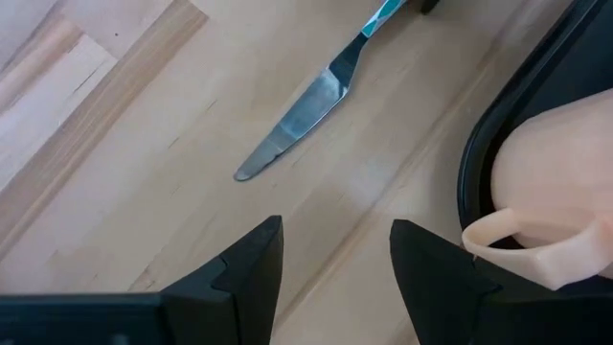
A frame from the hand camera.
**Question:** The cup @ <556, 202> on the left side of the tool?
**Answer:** Nope

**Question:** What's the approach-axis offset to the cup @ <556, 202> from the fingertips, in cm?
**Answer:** 2.0 cm forward.

